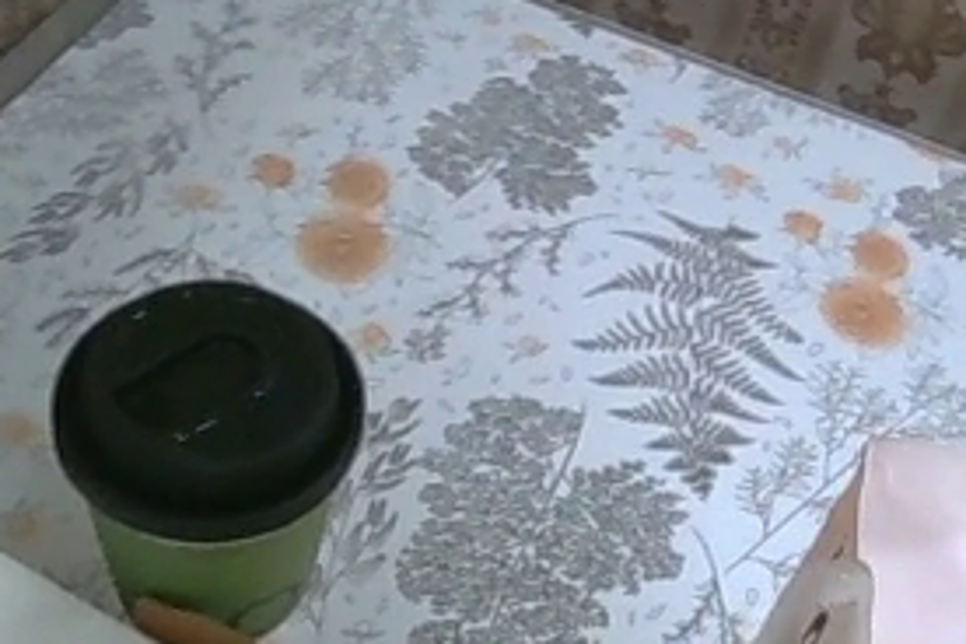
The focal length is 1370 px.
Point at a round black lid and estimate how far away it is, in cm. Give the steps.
Location: (208, 407)
Edge pixels: (54, 425), (361, 397)
Span in the image = √((361 - 54)² + (425 - 397)²) = 308 px
Actual span ≈ 8.6 cm
Distance from the camera = focal length × actual span / span in the image = 1370 × 8.6 / 308 = 38.3 cm
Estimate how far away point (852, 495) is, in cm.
24.5
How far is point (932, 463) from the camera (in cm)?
24.3
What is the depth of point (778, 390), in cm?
59.0
